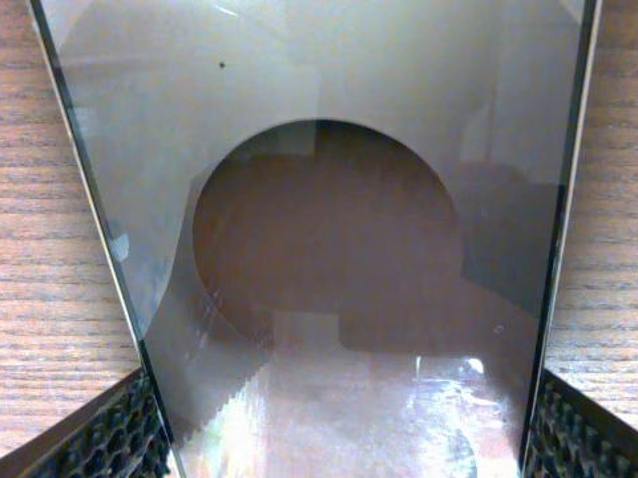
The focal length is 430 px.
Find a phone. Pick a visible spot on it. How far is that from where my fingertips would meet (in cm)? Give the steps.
Where the fingertips would meet: pixel (352, 391), depth ≈ 9.5 cm
Phone: pixel (324, 144), depth ≈ 7.3 cm
Forward = object depth − fingertip depth = 7.3 − 9.5 = -2.2 cm
Right of the fingertips ≈ -0.4 cm
Down from the fingertips ≈ -5.0 cm
Straight-line distance = √(forward² + right² + down²) = √((-2.2)² + (-0.4)² + (-5.0)²) = 5.5 cm
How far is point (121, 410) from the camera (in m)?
0.07
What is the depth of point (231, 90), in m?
0.07
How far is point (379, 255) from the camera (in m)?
0.08
